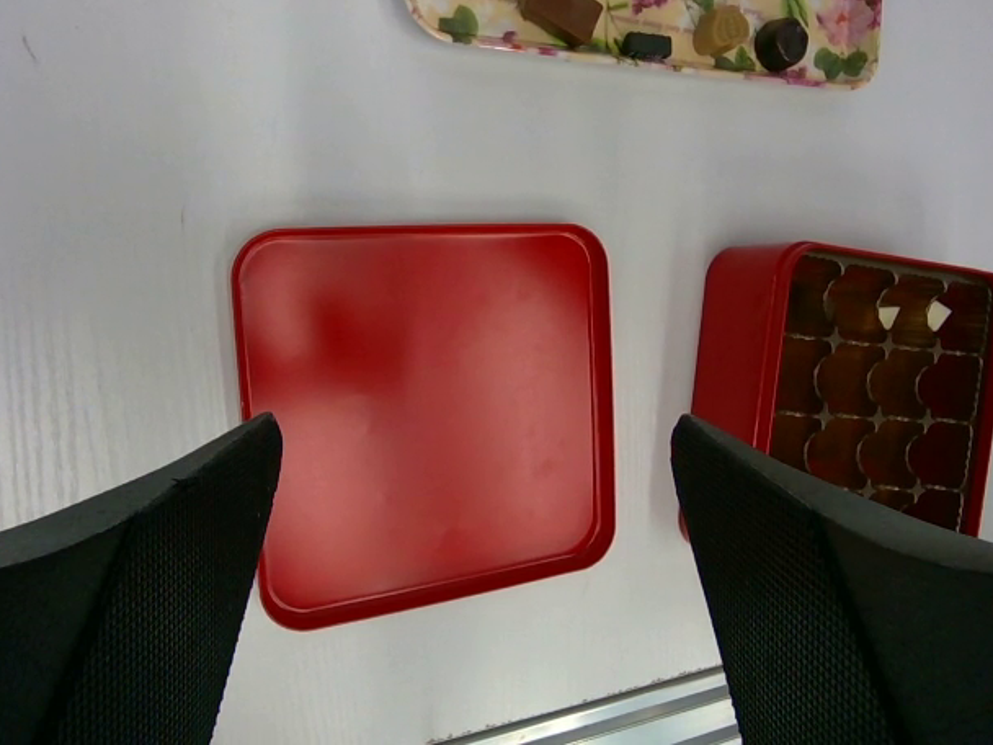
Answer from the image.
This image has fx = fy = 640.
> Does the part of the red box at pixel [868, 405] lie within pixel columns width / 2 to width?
Yes
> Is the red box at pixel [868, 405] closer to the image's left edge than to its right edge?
No
